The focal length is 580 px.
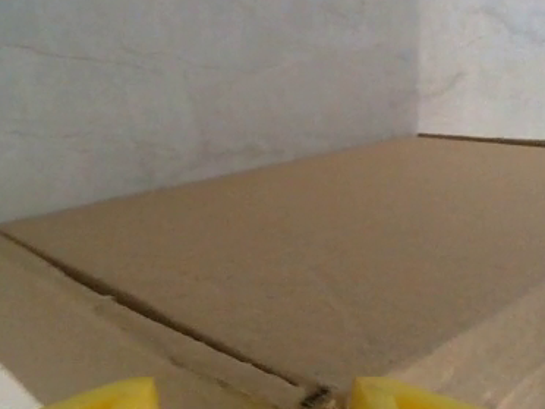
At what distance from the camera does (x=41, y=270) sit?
164mm

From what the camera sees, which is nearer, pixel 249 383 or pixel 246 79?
pixel 249 383

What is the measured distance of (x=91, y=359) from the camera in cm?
14.4

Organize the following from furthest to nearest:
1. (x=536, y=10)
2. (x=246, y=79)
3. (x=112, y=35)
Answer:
(x=536, y=10) > (x=246, y=79) > (x=112, y=35)

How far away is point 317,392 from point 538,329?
8.2cm

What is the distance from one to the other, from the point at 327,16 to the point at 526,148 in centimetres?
12.9

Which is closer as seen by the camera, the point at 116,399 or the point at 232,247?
the point at 116,399

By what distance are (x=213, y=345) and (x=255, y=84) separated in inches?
7.60

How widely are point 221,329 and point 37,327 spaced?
0.08 m

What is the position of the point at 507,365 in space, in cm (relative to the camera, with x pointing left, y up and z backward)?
(-5.7, -3.9, -14.2)

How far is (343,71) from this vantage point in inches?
13.08

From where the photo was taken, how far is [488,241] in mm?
175

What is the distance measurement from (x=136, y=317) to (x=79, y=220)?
0.09 m

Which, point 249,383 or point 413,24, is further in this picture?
point 413,24

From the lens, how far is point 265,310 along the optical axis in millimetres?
129

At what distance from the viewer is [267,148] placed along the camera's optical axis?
0.974ft

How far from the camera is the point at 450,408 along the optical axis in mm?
79

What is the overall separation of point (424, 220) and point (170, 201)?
9.9cm

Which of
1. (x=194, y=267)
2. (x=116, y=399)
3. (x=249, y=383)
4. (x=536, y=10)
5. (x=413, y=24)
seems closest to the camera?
(x=116, y=399)

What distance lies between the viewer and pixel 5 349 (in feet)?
0.64

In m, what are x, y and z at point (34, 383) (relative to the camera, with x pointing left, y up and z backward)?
(0.077, -0.058, -0.183)

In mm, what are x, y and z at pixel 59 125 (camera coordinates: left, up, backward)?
(83, 31, -219)

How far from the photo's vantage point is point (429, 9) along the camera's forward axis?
388 mm
